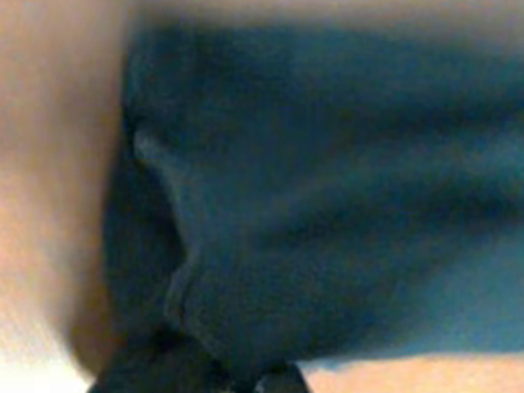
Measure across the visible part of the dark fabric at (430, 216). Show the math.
Real span ≈ 17.7 cm
Endpoints: (429, 350), (433, 47)
Apparent span = √((433 − 429)² + (350 − 47)²) = 303 px
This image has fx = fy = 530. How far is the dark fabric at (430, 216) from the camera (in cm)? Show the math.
Distance from the camera = focal length × real span / apparent span = 530 × 17.7 / 303 = 31.0 cm
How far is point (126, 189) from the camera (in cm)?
24.6
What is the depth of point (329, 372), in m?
0.269
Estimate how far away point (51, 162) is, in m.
0.238
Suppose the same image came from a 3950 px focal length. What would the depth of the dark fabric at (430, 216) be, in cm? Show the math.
Distance from the camera = focal length × real span / apparent span = 3950 × 17.7 / 303 = 230.7 cm
